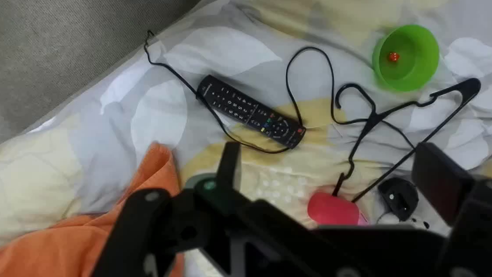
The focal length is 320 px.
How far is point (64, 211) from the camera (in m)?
0.571
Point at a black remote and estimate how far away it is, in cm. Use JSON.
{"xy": [252, 112], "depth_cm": 57.6}
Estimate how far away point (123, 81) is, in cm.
54.5
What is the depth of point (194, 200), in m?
0.111
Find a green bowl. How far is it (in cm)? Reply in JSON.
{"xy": [406, 57], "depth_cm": 61.7}
